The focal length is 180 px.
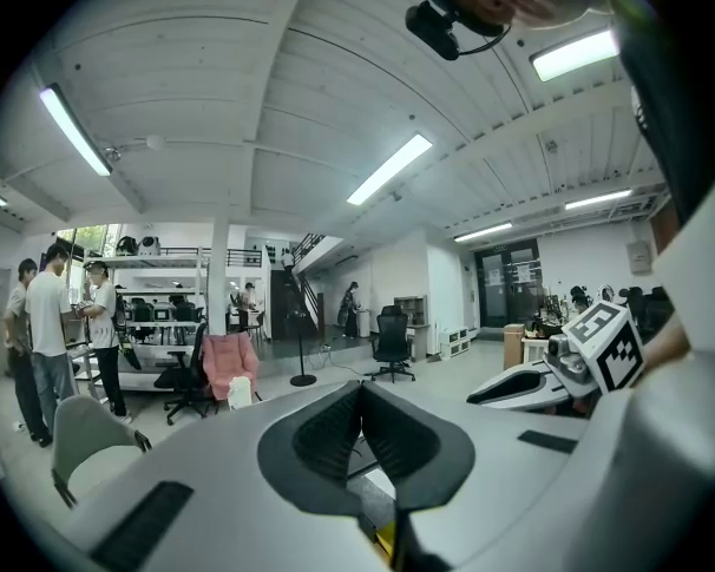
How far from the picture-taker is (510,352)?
4.671 feet

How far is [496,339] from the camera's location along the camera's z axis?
4.062 m

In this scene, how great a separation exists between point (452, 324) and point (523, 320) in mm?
2225

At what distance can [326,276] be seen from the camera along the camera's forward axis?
669.3 centimetres

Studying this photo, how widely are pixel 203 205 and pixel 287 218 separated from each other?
4.767 ft

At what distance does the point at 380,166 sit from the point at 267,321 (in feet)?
14.308

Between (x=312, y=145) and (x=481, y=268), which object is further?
(x=481, y=268)

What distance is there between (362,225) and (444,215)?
1643 millimetres

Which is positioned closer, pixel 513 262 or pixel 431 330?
pixel 431 330

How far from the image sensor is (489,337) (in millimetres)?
4219

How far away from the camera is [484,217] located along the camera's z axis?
3.108m

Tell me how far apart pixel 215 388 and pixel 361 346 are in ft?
8.920

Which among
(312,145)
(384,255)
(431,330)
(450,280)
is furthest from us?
(384,255)

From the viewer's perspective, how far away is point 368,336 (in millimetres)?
4431

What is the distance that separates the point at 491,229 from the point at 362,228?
98.27 inches

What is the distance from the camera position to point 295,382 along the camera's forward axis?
7.924 ft

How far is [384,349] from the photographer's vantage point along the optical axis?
108.16 inches

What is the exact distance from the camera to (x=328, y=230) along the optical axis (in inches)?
133.96

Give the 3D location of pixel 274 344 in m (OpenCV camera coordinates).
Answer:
(-1.896, 1.334, 3.736)

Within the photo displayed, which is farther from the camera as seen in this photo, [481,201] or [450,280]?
[450,280]

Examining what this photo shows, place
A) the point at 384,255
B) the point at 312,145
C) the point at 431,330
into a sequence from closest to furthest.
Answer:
the point at 312,145 < the point at 431,330 < the point at 384,255

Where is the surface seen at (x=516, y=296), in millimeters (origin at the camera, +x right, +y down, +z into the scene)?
(4326, 257, 3912)

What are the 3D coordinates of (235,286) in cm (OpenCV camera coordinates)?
(-510.2, -3.0, 665.7)
